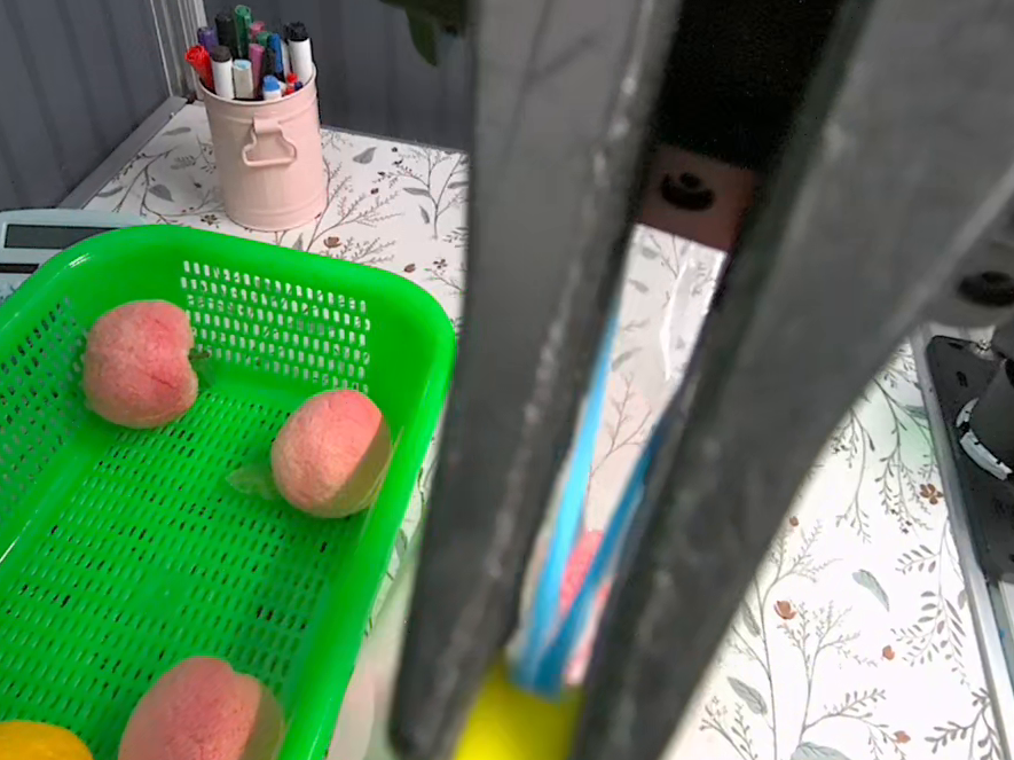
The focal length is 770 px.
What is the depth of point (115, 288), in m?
0.496
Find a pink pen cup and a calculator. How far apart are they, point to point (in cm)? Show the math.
Pink pen cup: at (265, 135), depth ~ 60.9 cm
Calculator: at (20, 241), depth ~ 59.2 cm
Difference in the image plane ~ 20.1 cm
Depth difference = 60.9 - 59.2 = 1.7 cm
Straight-line distance = sqrt(difference in the image plane**2 + depth difference**2) = sqrt(20.1**2 + 1.7**2) = 20.2 cm
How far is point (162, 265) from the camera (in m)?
0.504
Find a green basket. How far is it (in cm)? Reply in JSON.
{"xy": [73, 547], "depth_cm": 45.3}
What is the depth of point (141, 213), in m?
0.675
